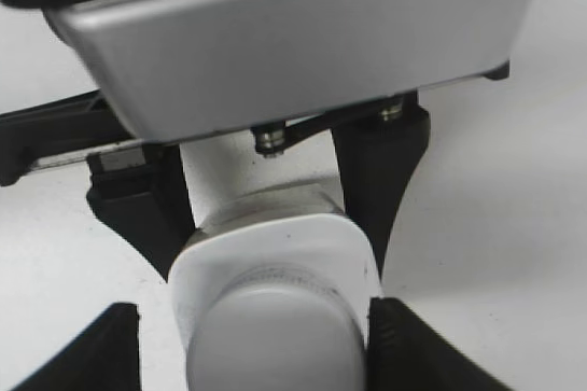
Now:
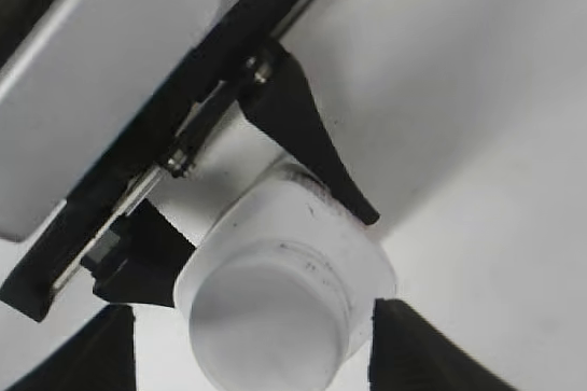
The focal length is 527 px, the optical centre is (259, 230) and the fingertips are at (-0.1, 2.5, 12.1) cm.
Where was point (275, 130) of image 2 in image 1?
[363, 169]
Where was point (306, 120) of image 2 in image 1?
[394, 178]
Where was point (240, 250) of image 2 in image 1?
[285, 269]
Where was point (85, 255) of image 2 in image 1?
[96, 155]
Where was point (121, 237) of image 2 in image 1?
[147, 163]
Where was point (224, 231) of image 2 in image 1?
[272, 235]
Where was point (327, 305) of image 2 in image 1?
[356, 382]
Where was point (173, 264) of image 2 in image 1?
[178, 222]
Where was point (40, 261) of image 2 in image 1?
[43, 129]
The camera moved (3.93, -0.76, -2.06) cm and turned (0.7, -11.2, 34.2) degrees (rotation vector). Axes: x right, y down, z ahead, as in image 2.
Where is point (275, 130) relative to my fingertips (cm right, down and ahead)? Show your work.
In image 1: (363, 169)
Lens distortion: small
With the camera's turn undone = (363, 169) rotated by (-0.7, 11.2, -34.2) degrees = (415, 91)
Parallax in x = 415 - 275 = 140 px
Pixels from centre = 415 - 259 = 156 px
Depth = (focal length · move right - pixels from centre · move ahead) / parallax = (527 · 3.93 - 156 · (-2.06)) / 140 = (2071.11 - (-321.36)) / 140 = 2392.47 / 140 = 17.1 cm
Right of the camera = (x - centre x) · depth / focal length = (275 - 259) · 17.1 / 527 = 0.5 cm
Down from the camera = (y - centre y) · depth / focal length = (130 - 230) · 17.1 / 527 = -3.2 cm
Offset = (right, down, depth) - fingertips = (0.5, -3.2, 17.1) - (-0.1, 2.5, 12.1) = (0.6, -5.7, 5.0) cm
Would closing now pinch that exact spot? no
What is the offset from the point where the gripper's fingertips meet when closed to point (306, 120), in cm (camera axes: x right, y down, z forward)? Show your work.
In image 1: (394, 178)
Lens distortion: small
With the camera's turn undone = (394, 178) rotated by (-0.7, 11.2, -34.2) degrees = (448, 79)
Parallax in x = 448 - 306 = 142 px
Pixels from centre = 448 - 259 = 189 px
Depth = (focal length · move right - pixels from centre · move ahead) / parallax = (527 · 3.93 - 189 · (-2.06)) / 142 = (2071.11 - (-389.34)) / 142 = 2460.45 / 142 = 17.3 cm
Right of the camera = (x - centre x) · depth / focal length = (306 - 259) · 17.3 / 527 = 1.5 cm
Down from the camera = (y - centre y) · depth / focal length = (120 - 230) · 17.3 / 527 = -3.6 cm
Offset = (right, down, depth) - fingertips = (1.5, -3.6, 17.3) - (-0.1, 2.5, 12.1) = (1.6, -6.1, 5.2) cm
Would closing now pinch that exact spot? no
